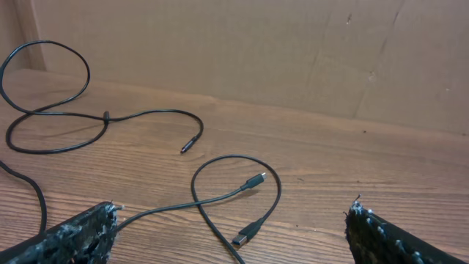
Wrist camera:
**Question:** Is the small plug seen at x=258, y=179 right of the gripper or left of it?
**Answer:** right

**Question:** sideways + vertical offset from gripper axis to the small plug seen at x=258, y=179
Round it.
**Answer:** 3 centimetres to the right, 14 centimetres down

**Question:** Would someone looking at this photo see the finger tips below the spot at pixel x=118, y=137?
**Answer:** yes

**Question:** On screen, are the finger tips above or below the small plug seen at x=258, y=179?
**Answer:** below

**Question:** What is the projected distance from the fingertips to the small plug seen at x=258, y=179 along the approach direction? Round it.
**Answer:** 21 centimetres

